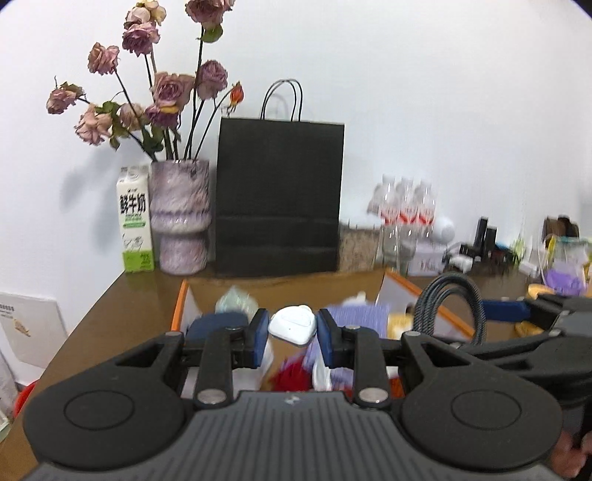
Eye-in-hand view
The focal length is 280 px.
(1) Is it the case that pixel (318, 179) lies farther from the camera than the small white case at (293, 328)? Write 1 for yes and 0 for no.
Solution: 1
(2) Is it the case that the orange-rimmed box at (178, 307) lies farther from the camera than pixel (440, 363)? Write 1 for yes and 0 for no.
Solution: 1
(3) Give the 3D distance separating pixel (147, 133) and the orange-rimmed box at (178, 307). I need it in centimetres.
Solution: Close to 38cm.
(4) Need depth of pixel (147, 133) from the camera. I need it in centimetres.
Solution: It's 46cm away.
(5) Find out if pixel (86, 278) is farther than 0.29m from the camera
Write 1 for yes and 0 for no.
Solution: 1
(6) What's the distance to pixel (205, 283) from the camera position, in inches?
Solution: Estimated at 15in.
